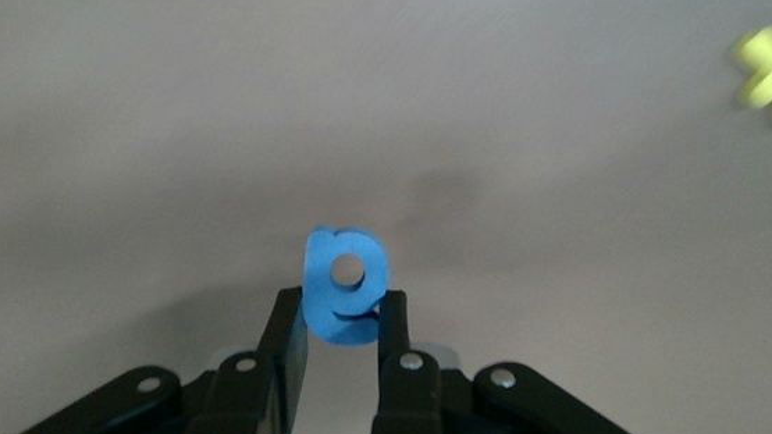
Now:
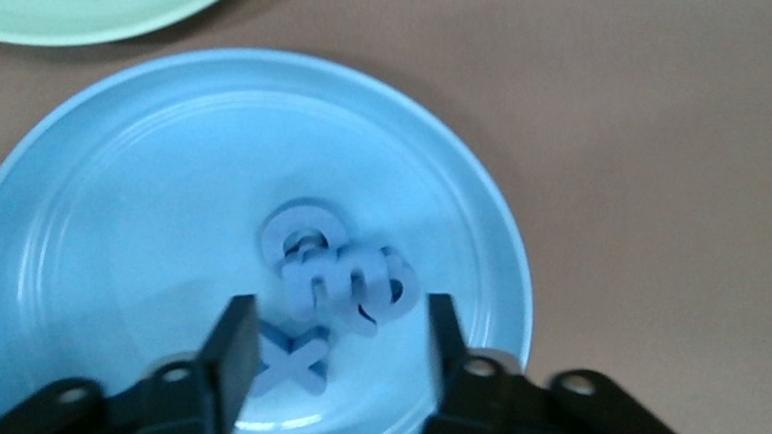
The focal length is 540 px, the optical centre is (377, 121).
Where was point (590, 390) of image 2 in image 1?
on the gripper
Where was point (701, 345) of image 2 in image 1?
out of view
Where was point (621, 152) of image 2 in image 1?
out of view
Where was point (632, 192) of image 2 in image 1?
out of view
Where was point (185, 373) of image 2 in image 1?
on the gripper
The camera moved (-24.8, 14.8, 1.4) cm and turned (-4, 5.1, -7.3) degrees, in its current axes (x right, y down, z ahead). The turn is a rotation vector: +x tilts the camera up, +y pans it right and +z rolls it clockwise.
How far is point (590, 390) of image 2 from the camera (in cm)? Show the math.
In image 1: it moves with the camera, so can't triangulate
Depth by eye ≈ 10.3 cm
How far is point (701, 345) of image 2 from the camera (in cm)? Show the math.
In image 1: out of view, so can't triangulate
Depth by eye ≈ 23.2 cm
